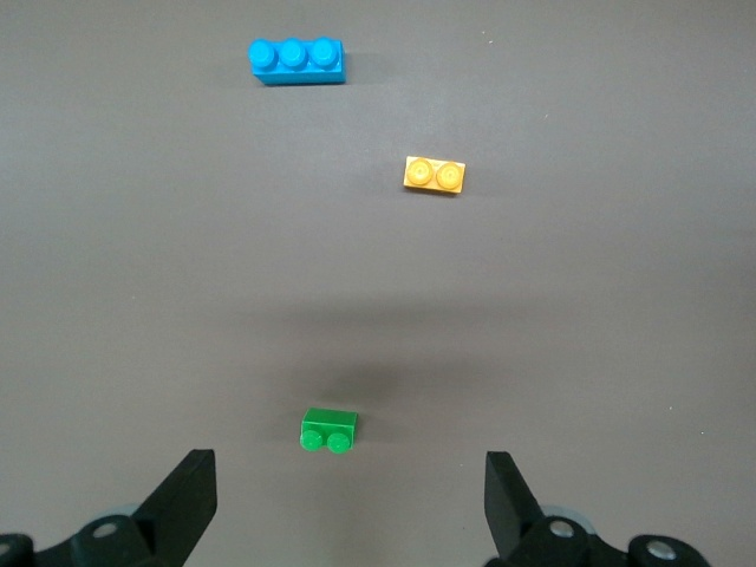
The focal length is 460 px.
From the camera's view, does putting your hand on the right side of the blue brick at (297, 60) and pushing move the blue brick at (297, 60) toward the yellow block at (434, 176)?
no
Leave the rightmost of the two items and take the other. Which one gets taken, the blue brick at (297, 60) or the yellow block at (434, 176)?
the blue brick
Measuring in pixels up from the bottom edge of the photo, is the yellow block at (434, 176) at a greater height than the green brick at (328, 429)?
yes
